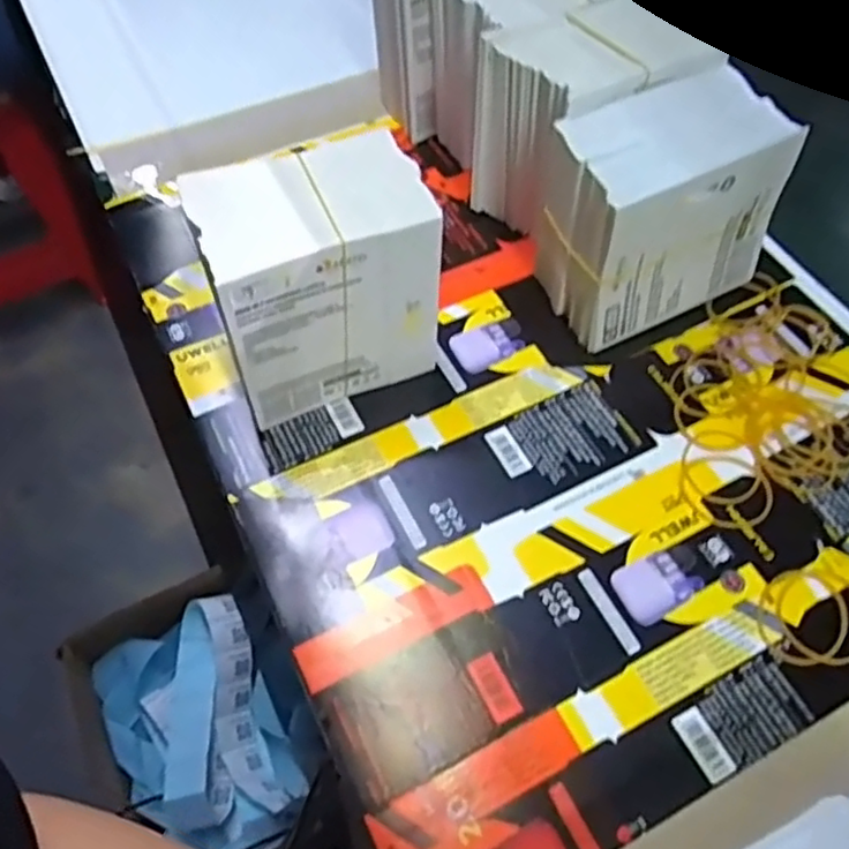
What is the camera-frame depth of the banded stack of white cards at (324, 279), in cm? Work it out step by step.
Edges: (291, 153), (374, 389)
Actual size parallel to the image plane ~ 13.5 cm
Size in the image = sqrt((374 - 291)**2 + (389 - 153)**2) = 250 px
Focal length ~ 750 px
Depth = focal length * actual size / size in the image = 750 * 13.5 / 250 = 40.5 cm
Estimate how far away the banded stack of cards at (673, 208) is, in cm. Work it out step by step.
Edges: (537, 258), (809, 131)
Actual size parallel to the image plane ~ 17.9 cm
Size in the image = sqrt((809 - 537)**2 + (258 - 131)**2) = 300 px
Depth = focal length * actual size / size in the image = 750 * 17.9 / 300 = 44.7 cm
